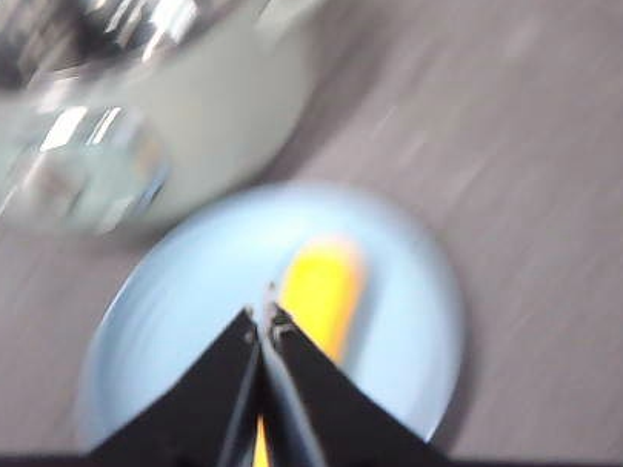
Question: How far is point (77, 312) from me, looking through this camera? Round it.
Answer: Somewhere near 44cm.

Question: In this picture, how far from the camera is point (209, 297)? Round it.
Answer: 42cm from the camera.

Question: Compare the depth of point (388, 169) and point (123, 387). Which is farther?
Answer: Point (388, 169) is the more distant one.

Question: What's the camera's distance to point (128, 171)? Round it.
Answer: That's 39cm.

Question: I'd like the distance from the camera to point (523, 324). Round it.
Answer: It's 38cm away.

